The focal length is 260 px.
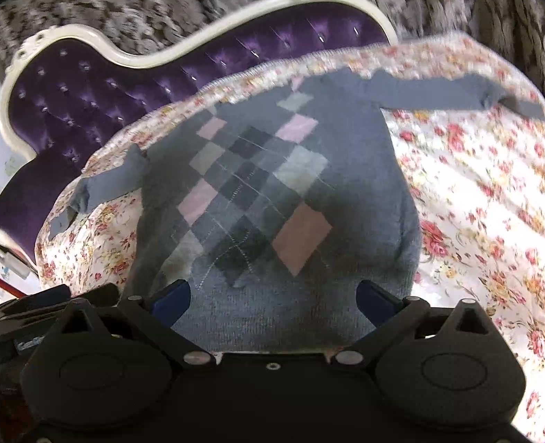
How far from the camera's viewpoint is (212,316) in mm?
202

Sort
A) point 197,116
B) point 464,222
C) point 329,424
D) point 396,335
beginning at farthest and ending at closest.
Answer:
point 197,116
point 464,222
point 396,335
point 329,424

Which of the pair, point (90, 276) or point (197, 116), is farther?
point (197, 116)

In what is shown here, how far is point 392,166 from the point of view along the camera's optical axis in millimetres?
245

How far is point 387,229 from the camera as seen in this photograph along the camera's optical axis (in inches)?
7.95

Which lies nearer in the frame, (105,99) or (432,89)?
(432,89)

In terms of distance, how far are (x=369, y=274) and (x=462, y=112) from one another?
0.304 metres

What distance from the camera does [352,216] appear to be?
8.81 inches

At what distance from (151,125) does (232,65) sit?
0.849 ft

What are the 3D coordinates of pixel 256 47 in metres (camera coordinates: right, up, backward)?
(-0.043, 0.442, -0.549)

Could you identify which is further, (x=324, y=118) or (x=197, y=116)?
(x=197, y=116)

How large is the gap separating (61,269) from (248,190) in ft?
1.544

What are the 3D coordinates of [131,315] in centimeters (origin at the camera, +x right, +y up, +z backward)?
(-4.7, -3.1, -7.3)

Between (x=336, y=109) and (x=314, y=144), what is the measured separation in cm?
8.9

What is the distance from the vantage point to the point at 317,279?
7.69 inches

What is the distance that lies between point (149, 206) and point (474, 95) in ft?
1.770

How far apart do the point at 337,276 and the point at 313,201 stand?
0.086m

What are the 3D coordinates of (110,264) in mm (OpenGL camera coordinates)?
(-231, -60, -313)

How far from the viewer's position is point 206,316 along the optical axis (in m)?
0.204

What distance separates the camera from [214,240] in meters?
0.264

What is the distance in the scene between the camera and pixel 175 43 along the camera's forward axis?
595 millimetres

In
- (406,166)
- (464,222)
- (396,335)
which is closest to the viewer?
(396,335)

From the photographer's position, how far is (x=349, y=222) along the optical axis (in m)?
0.221
